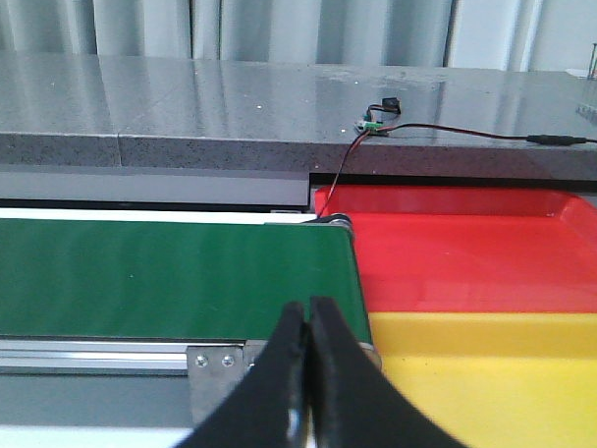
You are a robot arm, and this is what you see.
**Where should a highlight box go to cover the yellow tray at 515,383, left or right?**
Right.

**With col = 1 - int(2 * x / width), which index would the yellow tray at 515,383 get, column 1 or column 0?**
Column 0.

